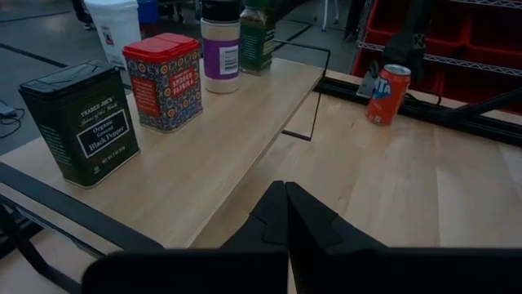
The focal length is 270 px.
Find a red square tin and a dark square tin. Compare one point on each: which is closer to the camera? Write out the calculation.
Red square tin: pixel (164, 80), depth ≈ 24.1 cm
Dark square tin: pixel (80, 122), depth ≈ 18.2 cm
Compare the depths: 18.2 < 24.1
Closer: dark square tin
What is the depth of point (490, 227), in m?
0.400
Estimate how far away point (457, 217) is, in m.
0.410
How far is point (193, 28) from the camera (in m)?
3.883
